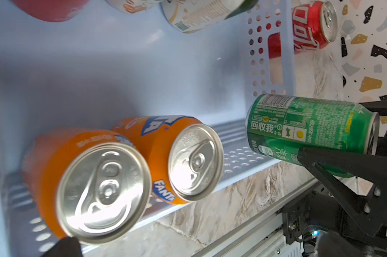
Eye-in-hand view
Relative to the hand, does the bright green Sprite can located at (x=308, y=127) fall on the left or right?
Right.
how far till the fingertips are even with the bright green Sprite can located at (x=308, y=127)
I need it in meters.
0.12 meters.
